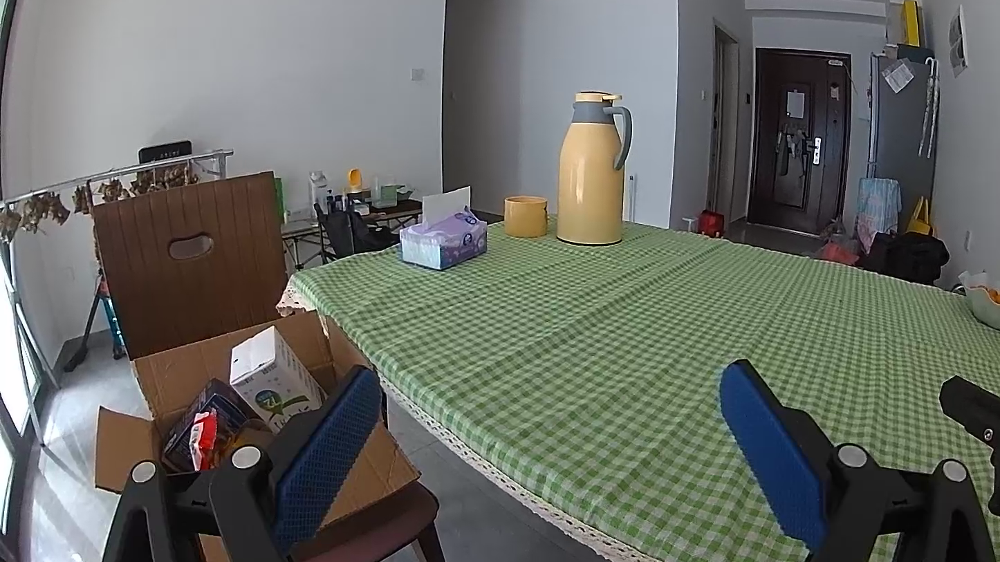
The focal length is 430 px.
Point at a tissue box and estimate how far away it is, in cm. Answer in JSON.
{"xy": [443, 243], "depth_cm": 68.8}
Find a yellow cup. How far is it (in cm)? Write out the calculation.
Location: (524, 212)
Opposite edges: (504, 216), (547, 216)
Span in pixels = 547 - 504 = 43 px
Physical span: about 9.4 cm
Depth = focal length * physical span / span in pixels = 430 * 9.4 / 43 = 94.0 cm
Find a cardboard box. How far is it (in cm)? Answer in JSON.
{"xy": [193, 259], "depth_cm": 56.9}
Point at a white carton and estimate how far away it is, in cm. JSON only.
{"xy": [270, 377], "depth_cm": 39.1}
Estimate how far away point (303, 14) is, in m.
2.031
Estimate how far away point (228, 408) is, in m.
0.371
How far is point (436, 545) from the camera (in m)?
0.594
